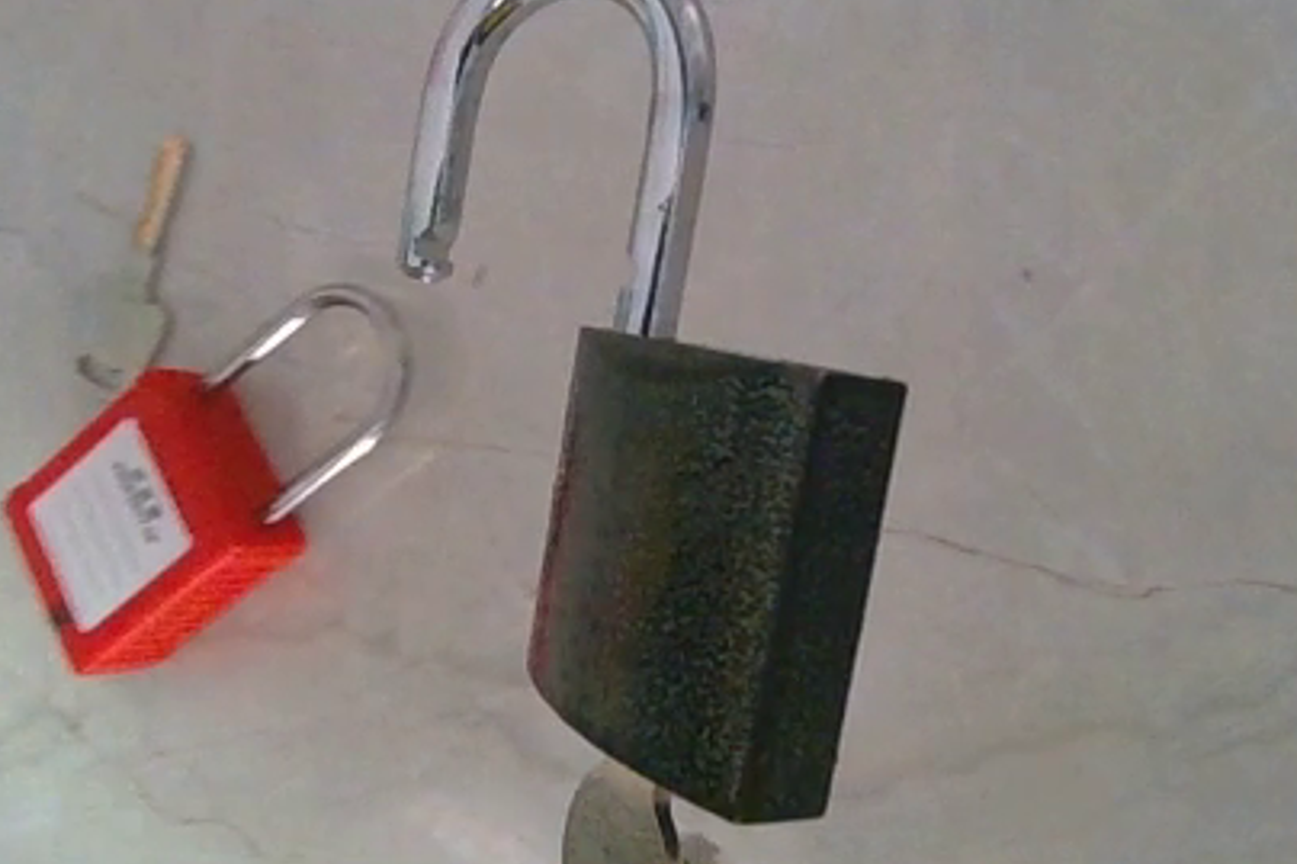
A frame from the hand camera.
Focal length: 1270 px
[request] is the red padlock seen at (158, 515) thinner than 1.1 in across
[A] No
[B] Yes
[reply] A
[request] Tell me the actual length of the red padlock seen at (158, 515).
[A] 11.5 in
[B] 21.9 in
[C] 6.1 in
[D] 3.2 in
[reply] D
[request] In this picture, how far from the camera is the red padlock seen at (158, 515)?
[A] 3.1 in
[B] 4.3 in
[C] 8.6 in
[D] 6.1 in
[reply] C
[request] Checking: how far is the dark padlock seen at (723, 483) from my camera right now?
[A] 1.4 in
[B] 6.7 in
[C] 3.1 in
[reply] C
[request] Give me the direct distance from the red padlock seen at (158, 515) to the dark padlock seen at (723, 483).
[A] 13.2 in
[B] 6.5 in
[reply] B
